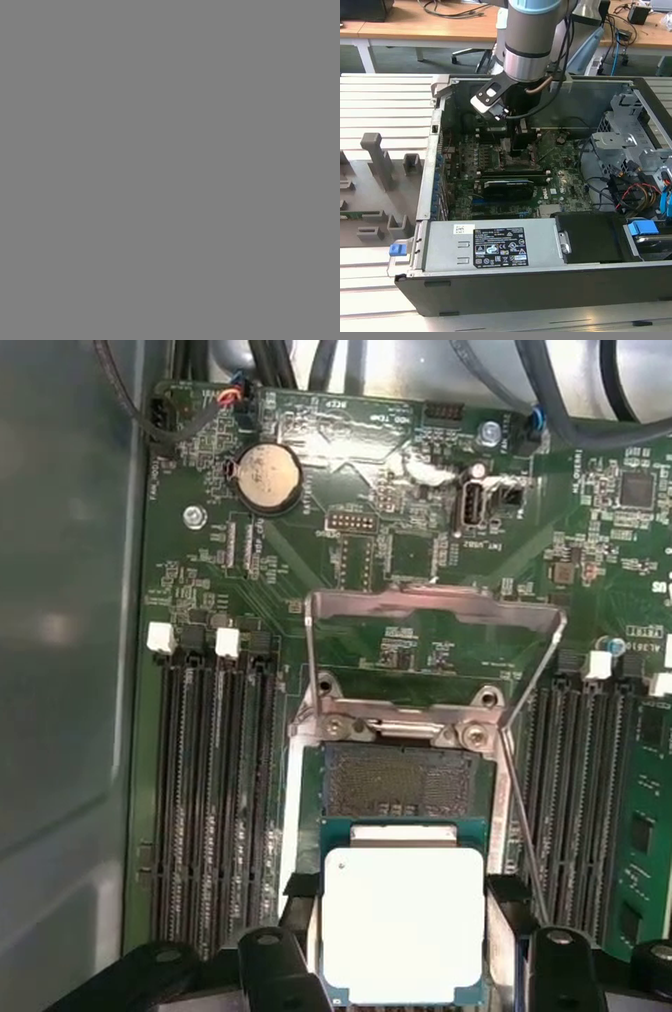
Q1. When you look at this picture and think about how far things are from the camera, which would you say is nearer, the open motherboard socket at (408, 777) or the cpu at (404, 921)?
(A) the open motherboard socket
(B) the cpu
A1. (B) the cpu

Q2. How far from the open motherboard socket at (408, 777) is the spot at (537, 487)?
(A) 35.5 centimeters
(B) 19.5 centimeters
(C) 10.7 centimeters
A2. (C) 10.7 centimeters

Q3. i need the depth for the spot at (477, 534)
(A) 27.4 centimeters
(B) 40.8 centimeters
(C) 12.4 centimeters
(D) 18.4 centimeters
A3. (D) 18.4 centimeters

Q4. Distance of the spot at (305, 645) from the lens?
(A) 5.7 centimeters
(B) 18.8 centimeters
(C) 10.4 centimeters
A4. (B) 18.8 centimeters

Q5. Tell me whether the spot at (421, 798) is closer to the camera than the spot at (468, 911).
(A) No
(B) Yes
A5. (A) No

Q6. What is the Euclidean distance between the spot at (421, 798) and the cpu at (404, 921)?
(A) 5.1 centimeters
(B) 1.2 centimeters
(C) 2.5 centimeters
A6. (A) 5.1 centimeters

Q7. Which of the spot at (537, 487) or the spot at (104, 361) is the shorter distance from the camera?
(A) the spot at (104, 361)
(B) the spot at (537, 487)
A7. (A) the spot at (104, 361)

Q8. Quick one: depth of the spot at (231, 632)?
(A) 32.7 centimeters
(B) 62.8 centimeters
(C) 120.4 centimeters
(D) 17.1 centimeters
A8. (D) 17.1 centimeters

